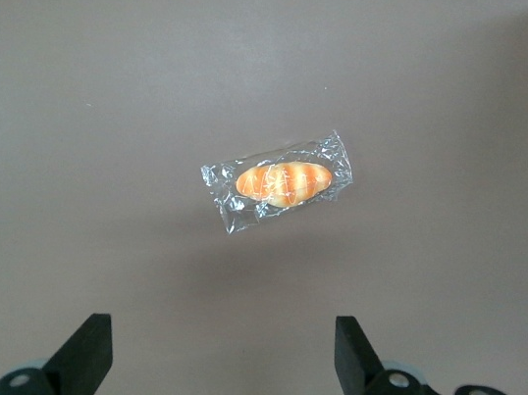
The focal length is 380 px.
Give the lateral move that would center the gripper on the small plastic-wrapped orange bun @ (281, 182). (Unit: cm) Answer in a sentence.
Taken left-right from the claw, the small plastic-wrapped orange bun @ (281, 182) is located 5.7 centimeters to the right.
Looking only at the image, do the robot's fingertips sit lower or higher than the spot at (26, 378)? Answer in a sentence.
The robot's fingertips are higher in the image.
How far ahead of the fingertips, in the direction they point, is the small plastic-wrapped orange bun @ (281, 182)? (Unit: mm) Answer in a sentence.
Looking down the gripper's axis, the fingertips are behind the small plastic-wrapped orange bun @ (281, 182) by 354 millimeters.
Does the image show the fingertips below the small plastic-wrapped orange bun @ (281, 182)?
Yes.
